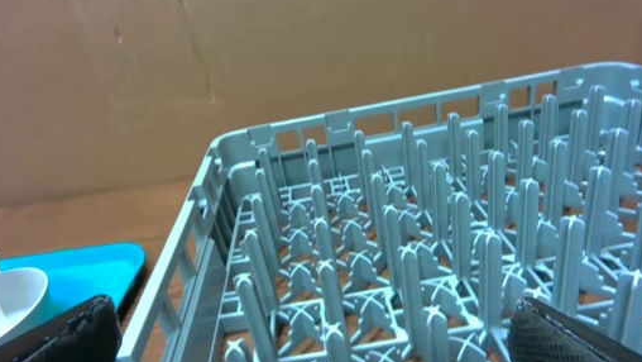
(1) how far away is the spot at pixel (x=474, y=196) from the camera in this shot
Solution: 430mm
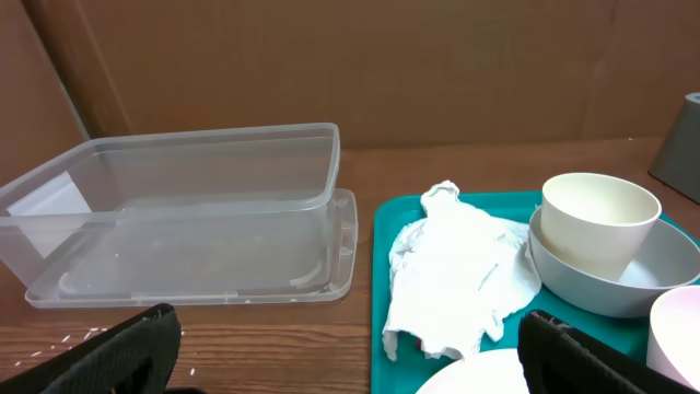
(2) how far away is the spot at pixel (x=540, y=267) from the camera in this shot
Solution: 306mm
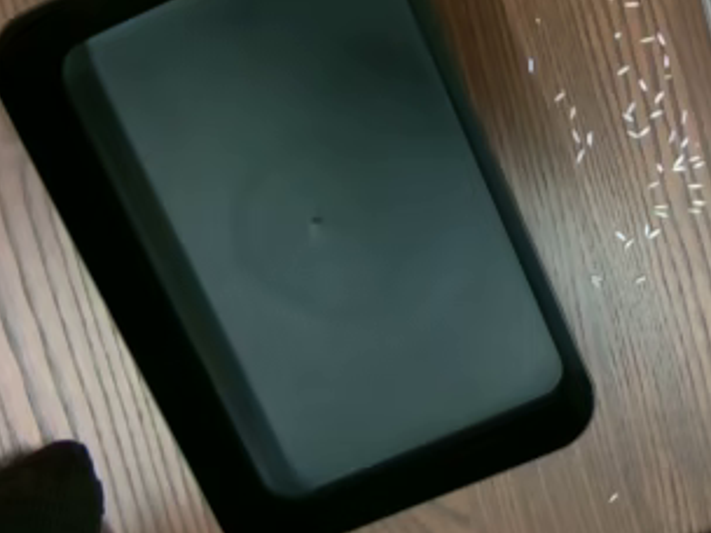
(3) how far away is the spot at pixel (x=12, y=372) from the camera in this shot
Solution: 421mm
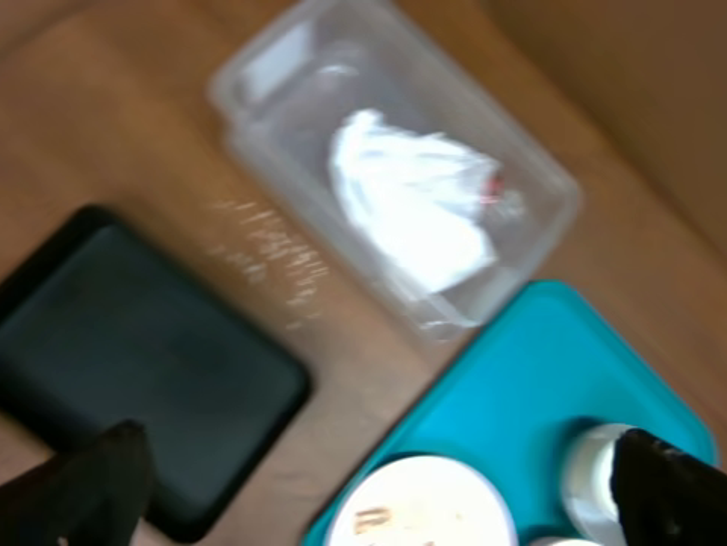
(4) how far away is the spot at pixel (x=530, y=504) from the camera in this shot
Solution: 509mm
